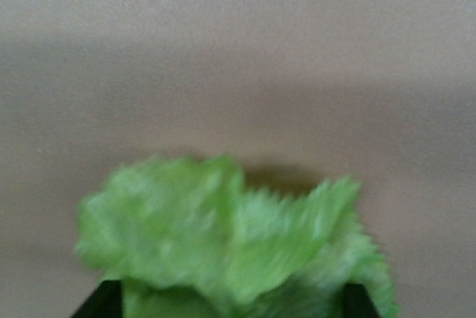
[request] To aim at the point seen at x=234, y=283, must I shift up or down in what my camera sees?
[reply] Up
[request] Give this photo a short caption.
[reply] Blurry green leaves on a plain surface
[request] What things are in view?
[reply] Leafy greens, a plain brownish-grey surface, dark gripper tips
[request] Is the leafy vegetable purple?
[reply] No, it's green
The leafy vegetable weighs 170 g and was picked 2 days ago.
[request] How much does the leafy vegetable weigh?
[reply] 170 g
